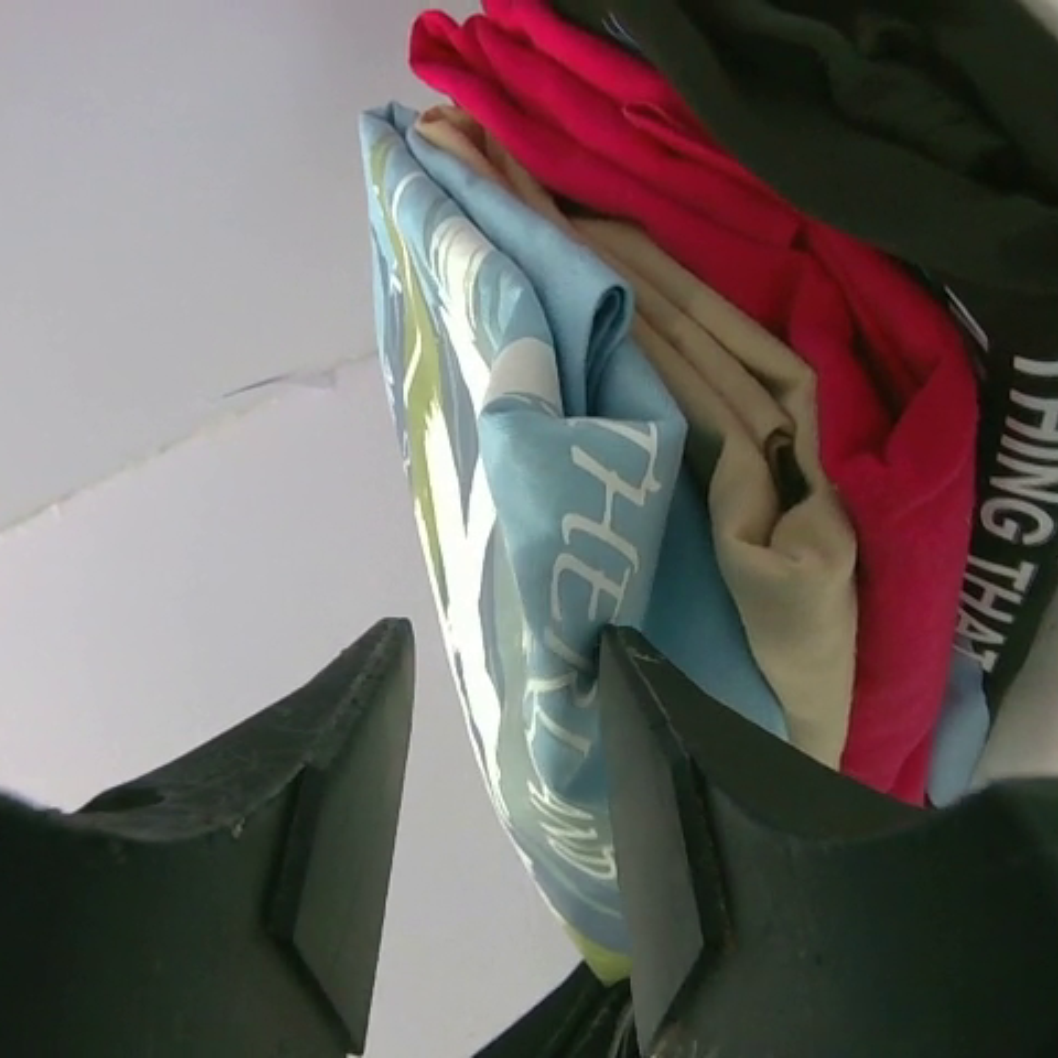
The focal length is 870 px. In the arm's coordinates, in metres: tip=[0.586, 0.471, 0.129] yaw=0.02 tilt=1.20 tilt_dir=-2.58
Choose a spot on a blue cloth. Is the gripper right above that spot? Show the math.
Blue cloth: pixel (558, 516)
Going straight down, the gripper lands at: (532, 623)
Offset right in the image ≈ -0.013 m (measured in the arm's xy plane; from this camera angle, the point appears right of the landing spot)
Offset up in the image ≈ 0.014 m
Image right, in the arm's axes = (cos(yaw), sin(yaw)) = (cos(0.02), sin(0.02)) = (1.000, 0.020)
Image up, in the arm's axes = (-sin(yaw), cos(yaw)) = (-0.020, 1.000)
Move = offset right × image right + offset up × image up = -0.013 × (1.000, 0.020) + 0.014 × (-0.020, 1.000) = (-0.013, 0.014) m
Target = tip + move = (0.586, 0.471) + (-0.013, 0.014) = (0.573, 0.485) m
Length of the move = √((-0.013)² + 0.014²) = 0.019 m
Lined up (within 0.02 m)? 0.019 < 0.02, so yes
